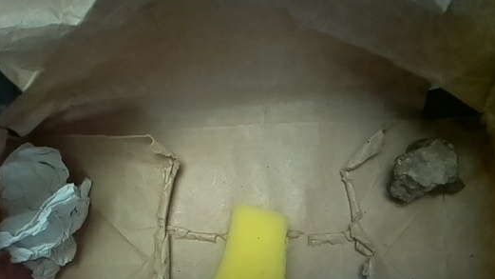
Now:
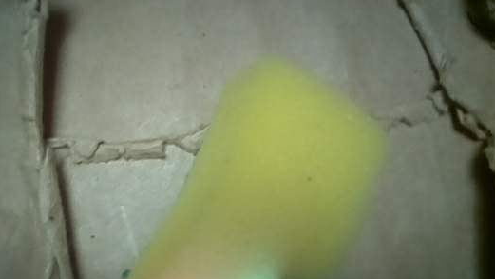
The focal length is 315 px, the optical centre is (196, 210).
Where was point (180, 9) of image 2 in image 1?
[233, 173]
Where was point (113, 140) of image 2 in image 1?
[194, 230]
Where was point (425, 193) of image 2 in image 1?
[333, 277]
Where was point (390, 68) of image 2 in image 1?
[328, 214]
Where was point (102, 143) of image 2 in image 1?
[189, 231]
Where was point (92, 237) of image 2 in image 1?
[178, 271]
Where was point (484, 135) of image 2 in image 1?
[371, 254]
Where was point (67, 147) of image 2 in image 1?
[174, 230]
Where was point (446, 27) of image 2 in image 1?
[366, 195]
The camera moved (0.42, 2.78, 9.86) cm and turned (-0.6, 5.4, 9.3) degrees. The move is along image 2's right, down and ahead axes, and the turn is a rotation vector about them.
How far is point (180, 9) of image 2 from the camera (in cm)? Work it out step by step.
Match in image 1: (233, 173)
Lens distortion: too large to triangulate
Estimated depth ≈ 8.0 cm
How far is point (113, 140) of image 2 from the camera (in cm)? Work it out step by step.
Match in image 1: (194, 230)
Lens distortion: small
Corrected for the turn = (194, 230) rotated by (0.6, -5.4, -9.3) degrees = (167, 229)
Shift in y = 229 - 140 = 89 px
Pixels from centre = 229 - 210 = 19 px
Depth = (focal length * move down - pixels from centre * move ahead) / shift = (315 * 2.78 - 19 * 9.86) / 89 = (875.7 - 187.34) / 89 = 688.36 / 89 = 7.7 cm
